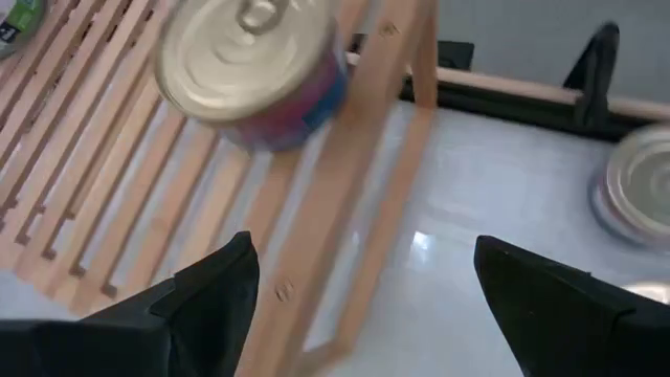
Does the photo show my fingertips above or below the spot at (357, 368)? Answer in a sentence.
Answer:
In the photo, the fingertips are above the spot at (357, 368).
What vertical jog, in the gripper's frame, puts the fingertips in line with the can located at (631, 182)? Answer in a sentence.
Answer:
Move the gripper 1.0 inches down.
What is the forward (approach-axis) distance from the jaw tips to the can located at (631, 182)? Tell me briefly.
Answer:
5.4 inches or so.
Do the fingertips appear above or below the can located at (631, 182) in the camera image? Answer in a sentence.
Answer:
The fingertips appear below the can located at (631, 182) in the camera image.
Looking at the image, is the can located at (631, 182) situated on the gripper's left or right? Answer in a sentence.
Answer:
I'm going with right.
